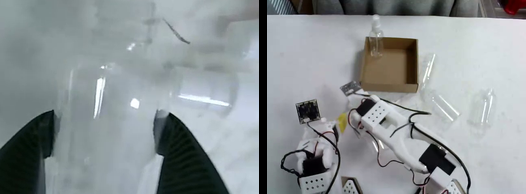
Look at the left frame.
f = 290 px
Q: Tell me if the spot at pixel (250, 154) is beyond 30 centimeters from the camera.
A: no
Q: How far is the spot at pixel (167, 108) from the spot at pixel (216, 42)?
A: It comes to 3.9 centimeters.
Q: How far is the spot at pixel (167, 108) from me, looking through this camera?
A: The camera is 14.9 centimeters from the spot at pixel (167, 108).
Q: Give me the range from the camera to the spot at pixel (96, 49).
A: Somewhere near 13.7 centimeters.
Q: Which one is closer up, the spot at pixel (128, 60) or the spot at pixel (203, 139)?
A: Closer: the spot at pixel (128, 60)
